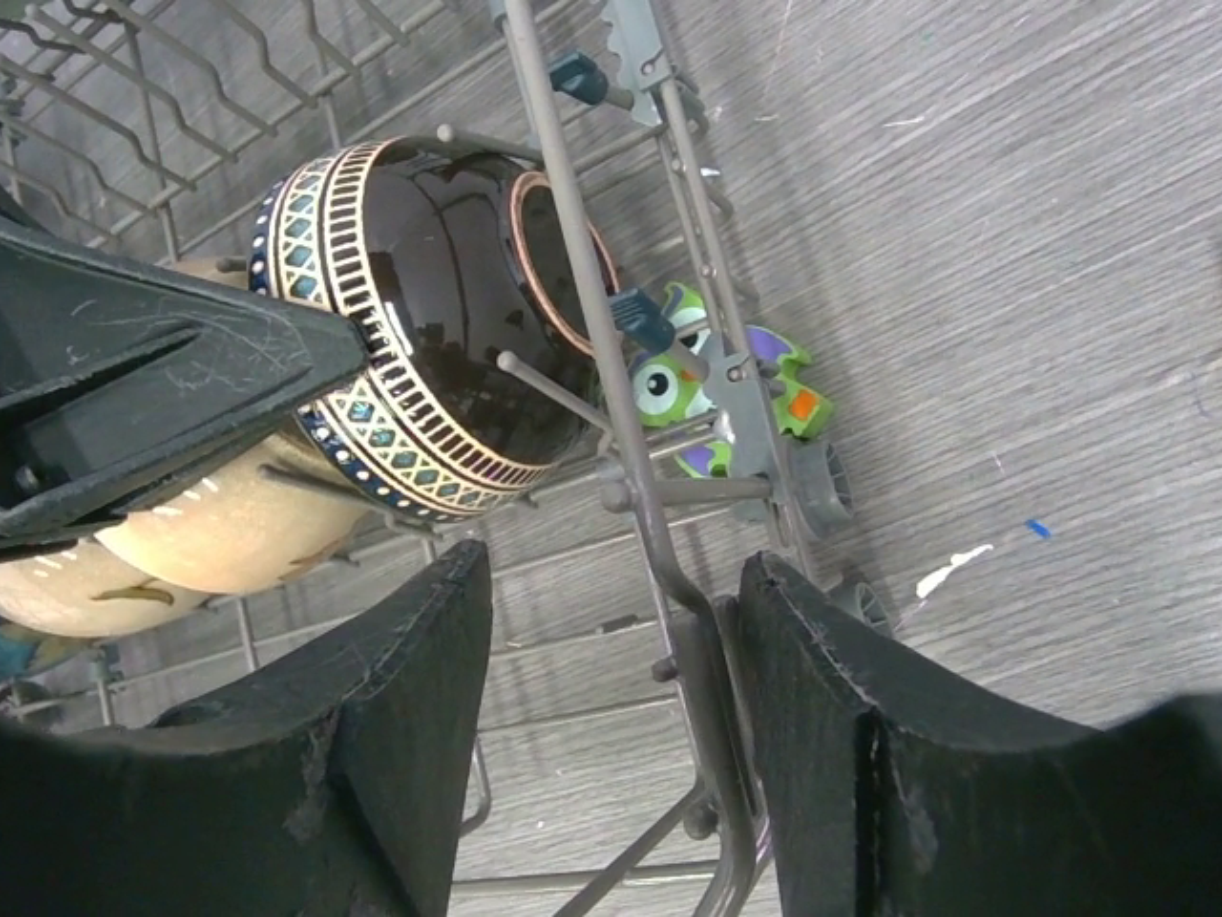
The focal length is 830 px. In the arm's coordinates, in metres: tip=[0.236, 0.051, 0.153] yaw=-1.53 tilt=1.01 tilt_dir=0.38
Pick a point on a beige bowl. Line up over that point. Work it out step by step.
Beige bowl: pixel (69, 593)
Going straight down, the gripper lands at: (814, 543)
Gap right in the image: about -0.241 m
Gap up in the image: about -0.019 m
Image right, in the arm's axes = (cos(yaw), sin(yaw)) = (cos(-1.53), sin(-1.53)) = (0.041, -0.999)
Image up, in the arm's axes = (-sin(yaw), cos(yaw)) = (0.999, 0.041)
Move = gap right * image right + gap up * image up = -0.241 * (0.041, -0.999) + (-0.019) * (0.999, 0.041) = (-0.029, 0.240) m
Goal = tip + move = (0.236, 0.051) + (-0.029, 0.240) = (0.207, 0.291) m
Length of the move = sqrt((-0.029)^2 + 0.240^2) = 0.242 m
Lined up before the move (within 0.02 m)? 0.242 >= 0.02, so no
